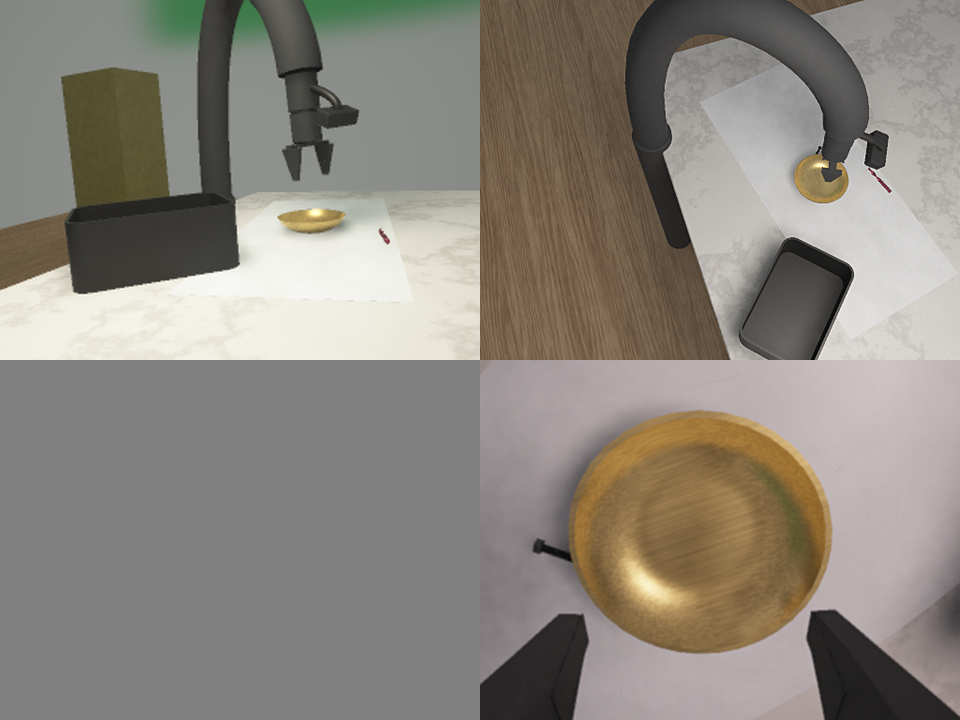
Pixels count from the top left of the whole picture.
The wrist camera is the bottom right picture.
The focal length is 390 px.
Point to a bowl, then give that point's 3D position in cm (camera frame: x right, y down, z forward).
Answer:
(700, 532), at (-0.9, -0.4, 18.8)

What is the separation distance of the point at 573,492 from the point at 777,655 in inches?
5.81

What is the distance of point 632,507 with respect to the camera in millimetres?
180

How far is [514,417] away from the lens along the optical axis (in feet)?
0.539

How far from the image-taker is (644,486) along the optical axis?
17.6cm

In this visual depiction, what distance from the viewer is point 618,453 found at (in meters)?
0.155

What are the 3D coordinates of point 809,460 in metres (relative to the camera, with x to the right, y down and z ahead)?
(0.043, -0.037, 0.179)

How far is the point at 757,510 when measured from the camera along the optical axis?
184 mm

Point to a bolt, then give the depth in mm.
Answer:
(550, 551), 187 mm

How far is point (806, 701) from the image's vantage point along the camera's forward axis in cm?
24.3

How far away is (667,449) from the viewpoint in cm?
16.5

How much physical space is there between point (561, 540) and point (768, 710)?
17.2 centimetres

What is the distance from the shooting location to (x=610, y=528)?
0.588ft

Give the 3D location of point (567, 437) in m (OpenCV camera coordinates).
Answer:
(-0.072, -0.049, 0.170)
